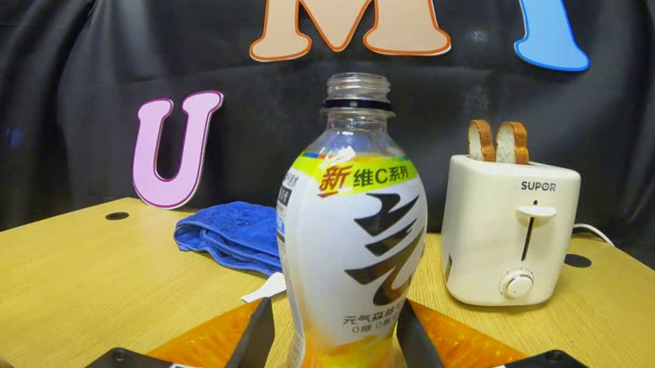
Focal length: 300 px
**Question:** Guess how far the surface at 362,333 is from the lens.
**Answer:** I'd estimate 10.7 cm.

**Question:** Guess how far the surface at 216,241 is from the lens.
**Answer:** I'd estimate 38.1 cm.

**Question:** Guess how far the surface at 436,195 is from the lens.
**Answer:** I'd estimate 48.9 cm.

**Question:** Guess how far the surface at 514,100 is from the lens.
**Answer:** I'd estimate 40.1 cm.

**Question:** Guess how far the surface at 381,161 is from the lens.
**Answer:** I'd estimate 9.7 cm.

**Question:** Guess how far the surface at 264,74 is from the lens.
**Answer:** I'd estimate 53.5 cm.

